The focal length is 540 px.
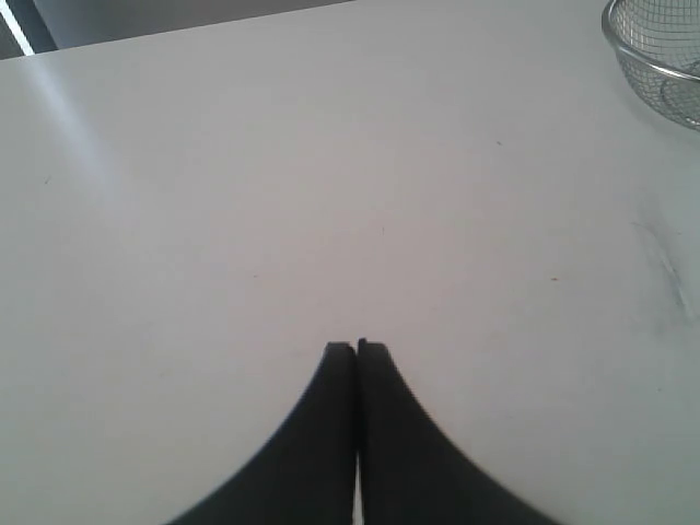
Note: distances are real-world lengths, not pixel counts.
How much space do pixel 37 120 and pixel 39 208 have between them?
0.552 feet

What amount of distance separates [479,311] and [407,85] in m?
0.27

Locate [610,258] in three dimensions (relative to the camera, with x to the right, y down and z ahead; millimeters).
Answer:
(147, 11, 305)

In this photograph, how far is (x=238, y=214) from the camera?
38.0 cm

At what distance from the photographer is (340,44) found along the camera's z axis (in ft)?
1.94

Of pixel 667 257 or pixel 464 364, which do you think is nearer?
pixel 464 364

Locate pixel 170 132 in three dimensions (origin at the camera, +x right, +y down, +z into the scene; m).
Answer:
(-0.160, -0.095, 0.486)

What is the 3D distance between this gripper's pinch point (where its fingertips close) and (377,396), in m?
0.03

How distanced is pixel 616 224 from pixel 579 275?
0.165ft

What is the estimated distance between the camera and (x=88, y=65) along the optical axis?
641mm

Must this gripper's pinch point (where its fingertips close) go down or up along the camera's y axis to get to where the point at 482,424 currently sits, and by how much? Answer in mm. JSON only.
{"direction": "down", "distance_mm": 51}

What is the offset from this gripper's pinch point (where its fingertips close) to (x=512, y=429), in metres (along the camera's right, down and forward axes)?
(0.070, 0.052, 0.118)

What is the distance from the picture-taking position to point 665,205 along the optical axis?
0.33 meters

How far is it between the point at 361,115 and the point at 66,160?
0.26 metres

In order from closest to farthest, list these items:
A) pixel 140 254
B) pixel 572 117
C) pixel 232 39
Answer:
pixel 140 254
pixel 572 117
pixel 232 39

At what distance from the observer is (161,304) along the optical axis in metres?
0.32

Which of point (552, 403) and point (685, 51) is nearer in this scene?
point (552, 403)

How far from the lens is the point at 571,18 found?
0.55 metres

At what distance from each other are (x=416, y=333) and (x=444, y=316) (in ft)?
0.06

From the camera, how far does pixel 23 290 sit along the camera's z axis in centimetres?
34.9

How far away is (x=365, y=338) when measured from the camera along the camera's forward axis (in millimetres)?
284

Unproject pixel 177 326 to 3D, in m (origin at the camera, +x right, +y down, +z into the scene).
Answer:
(-0.097, 0.050, 0.308)

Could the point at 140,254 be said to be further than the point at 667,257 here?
Yes

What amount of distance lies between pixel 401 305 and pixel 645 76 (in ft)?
0.78

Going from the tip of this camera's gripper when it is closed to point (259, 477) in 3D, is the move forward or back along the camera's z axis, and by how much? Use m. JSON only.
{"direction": "back", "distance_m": 0.051}

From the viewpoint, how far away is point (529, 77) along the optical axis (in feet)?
1.53

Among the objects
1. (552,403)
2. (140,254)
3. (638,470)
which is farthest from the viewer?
(140,254)
